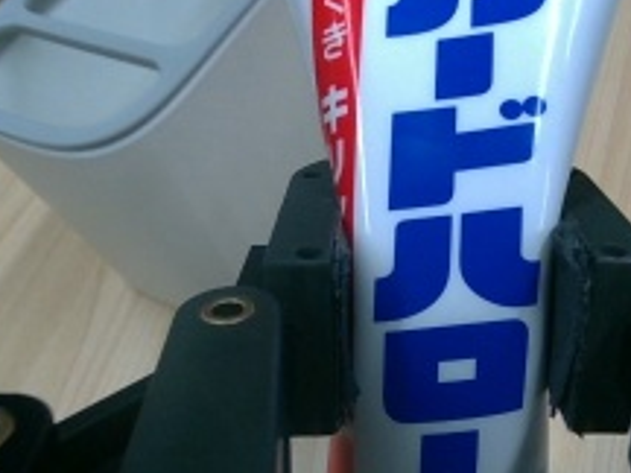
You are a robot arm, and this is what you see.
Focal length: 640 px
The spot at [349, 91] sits 86 mm from the camera.
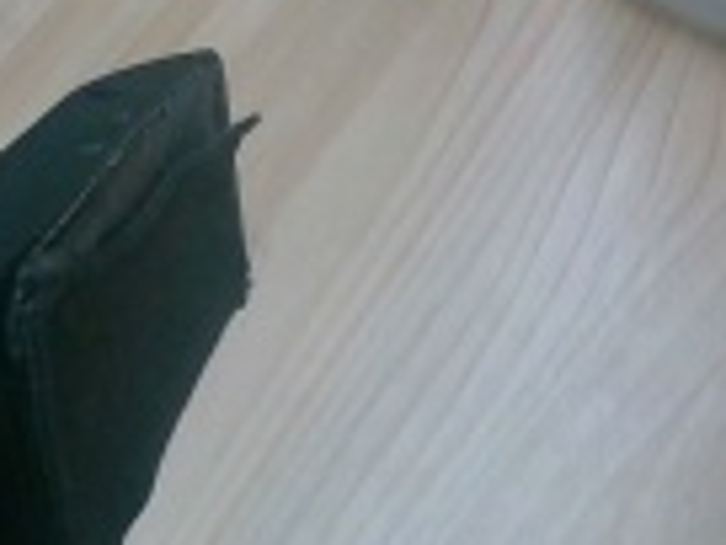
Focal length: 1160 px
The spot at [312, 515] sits 220 mm from the camera.
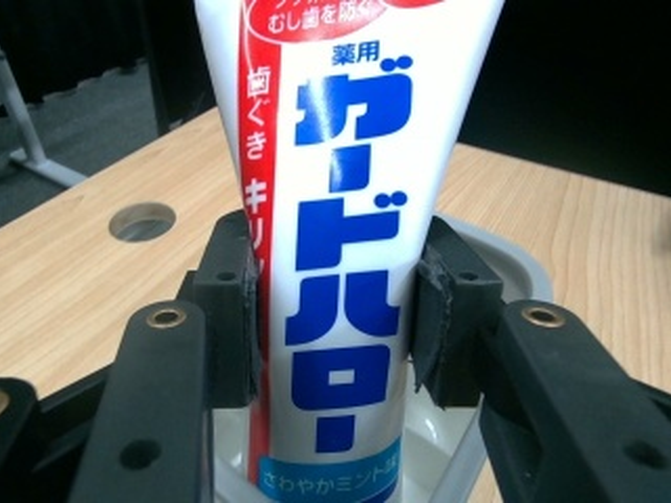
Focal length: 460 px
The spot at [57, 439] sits 61 mm from the camera.
